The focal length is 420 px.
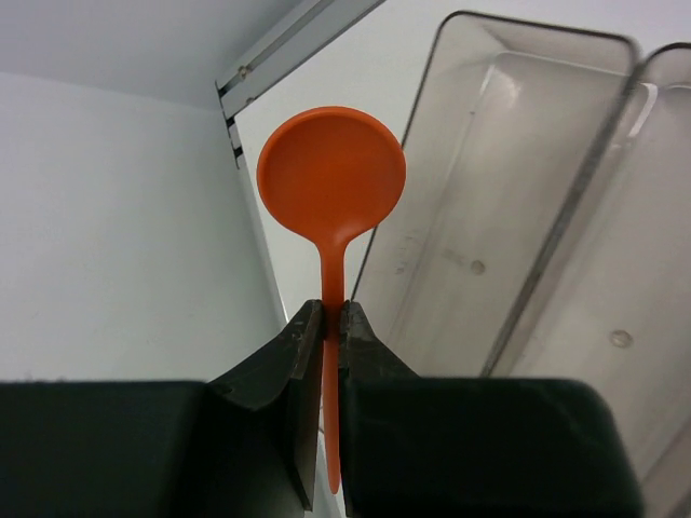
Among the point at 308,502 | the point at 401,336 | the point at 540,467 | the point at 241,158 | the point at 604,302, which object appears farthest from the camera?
the point at 241,158

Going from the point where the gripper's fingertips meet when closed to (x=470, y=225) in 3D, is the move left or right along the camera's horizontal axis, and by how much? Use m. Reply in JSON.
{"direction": "right", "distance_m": 0.076}

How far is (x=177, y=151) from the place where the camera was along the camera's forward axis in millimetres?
433

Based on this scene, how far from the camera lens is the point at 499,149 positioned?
226mm

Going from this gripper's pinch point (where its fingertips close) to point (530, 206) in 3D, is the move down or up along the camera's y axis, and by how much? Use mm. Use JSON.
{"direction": "up", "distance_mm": 47}

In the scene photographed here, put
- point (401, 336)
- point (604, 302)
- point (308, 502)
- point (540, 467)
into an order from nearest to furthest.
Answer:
point (540, 467)
point (308, 502)
point (604, 302)
point (401, 336)

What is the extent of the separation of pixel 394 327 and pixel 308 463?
18.1 cm

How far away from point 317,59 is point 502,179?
15.8cm

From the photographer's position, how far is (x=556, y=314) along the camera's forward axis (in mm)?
219

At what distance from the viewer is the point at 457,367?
0.26 metres

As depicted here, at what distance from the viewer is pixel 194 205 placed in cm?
43.4

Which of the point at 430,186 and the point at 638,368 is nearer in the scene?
the point at 638,368

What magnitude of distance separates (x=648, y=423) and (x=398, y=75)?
0.23 m

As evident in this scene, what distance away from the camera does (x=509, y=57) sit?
0.21 metres

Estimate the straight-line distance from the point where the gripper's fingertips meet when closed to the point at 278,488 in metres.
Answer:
0.08

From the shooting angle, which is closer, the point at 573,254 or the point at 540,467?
the point at 540,467

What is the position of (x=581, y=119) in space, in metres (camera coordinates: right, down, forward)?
(0.111, -0.070, 0.199)

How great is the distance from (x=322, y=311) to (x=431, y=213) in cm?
13.9

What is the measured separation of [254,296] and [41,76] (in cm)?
27.1

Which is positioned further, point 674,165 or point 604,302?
point 604,302

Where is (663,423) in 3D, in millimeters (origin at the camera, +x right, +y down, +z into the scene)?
(148, 75, 196)

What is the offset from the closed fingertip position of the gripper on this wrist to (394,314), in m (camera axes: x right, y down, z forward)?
(0.036, 0.016, 0.129)

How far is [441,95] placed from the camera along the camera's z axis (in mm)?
233

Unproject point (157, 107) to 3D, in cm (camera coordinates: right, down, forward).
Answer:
(-19.4, -16.0, 42.4)

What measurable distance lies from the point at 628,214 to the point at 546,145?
1.99 inches

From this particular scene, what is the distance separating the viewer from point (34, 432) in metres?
0.03

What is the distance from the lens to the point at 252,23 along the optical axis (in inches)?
13.33
